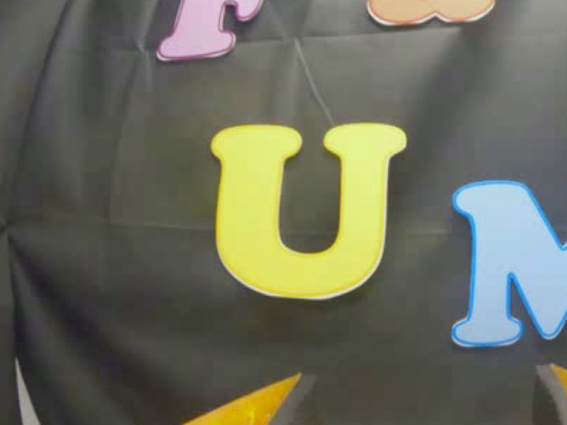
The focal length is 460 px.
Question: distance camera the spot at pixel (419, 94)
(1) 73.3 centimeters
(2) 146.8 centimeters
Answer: 1

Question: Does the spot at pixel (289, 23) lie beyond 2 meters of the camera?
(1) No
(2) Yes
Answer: 1

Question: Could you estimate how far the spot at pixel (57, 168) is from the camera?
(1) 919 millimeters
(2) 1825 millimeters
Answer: 1

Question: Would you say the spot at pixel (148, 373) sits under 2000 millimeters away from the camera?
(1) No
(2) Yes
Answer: 2

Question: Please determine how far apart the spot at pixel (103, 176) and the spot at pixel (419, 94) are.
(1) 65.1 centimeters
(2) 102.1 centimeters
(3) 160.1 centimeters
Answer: 1

